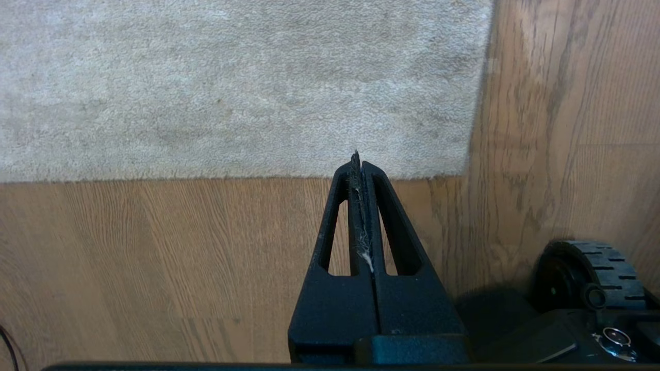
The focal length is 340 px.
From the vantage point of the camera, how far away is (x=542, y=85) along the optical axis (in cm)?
42.5

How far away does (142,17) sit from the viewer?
40.3cm

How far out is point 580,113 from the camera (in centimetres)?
43.8

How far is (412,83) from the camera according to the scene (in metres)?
0.417

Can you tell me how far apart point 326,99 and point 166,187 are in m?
0.283

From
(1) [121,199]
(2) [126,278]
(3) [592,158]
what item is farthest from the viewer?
(2) [126,278]

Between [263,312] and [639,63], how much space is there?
0.667 m

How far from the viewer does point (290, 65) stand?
0.419m

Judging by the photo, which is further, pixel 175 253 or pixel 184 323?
pixel 184 323

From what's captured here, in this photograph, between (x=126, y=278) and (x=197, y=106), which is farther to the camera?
(x=126, y=278)

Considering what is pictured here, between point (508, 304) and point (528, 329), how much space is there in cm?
14.2

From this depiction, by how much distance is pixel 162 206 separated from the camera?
52.7cm

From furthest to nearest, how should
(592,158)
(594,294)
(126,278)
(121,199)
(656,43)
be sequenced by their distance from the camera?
(126,278) > (121,199) > (592,158) > (656,43) > (594,294)

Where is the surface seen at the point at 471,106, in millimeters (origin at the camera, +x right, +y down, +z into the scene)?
(184, -111, 430)

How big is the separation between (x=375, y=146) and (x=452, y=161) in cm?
10.9

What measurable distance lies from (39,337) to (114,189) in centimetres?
42.3

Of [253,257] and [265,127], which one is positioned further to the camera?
[253,257]

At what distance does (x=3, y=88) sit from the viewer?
45.4 centimetres

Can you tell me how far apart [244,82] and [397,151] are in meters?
0.222

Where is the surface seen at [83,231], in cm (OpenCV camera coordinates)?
(-42.1, 6.8, 56.2)

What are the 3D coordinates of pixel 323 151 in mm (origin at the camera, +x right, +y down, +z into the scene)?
(-10, -56, 461)

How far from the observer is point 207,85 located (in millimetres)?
434

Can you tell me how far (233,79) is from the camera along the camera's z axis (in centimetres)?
42.9
